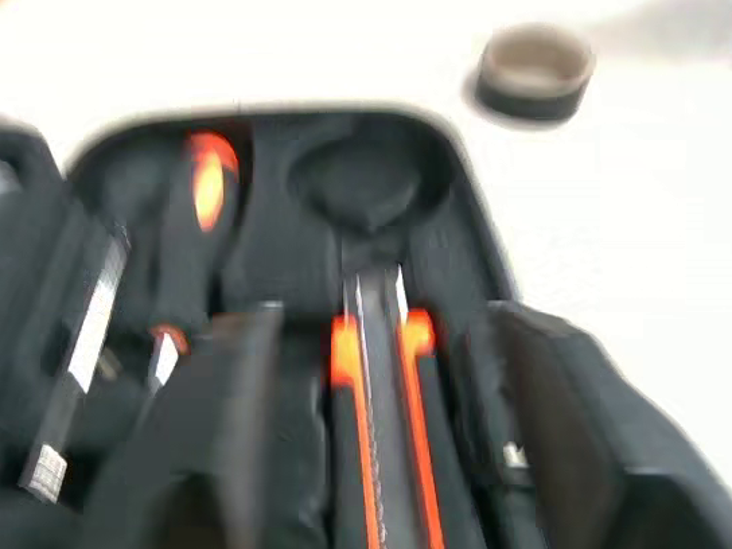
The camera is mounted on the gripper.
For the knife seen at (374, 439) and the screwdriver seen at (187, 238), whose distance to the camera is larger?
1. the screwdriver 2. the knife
1.
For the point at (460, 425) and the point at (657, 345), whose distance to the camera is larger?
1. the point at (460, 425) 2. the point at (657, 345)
2.
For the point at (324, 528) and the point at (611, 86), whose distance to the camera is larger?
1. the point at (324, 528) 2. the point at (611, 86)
2.
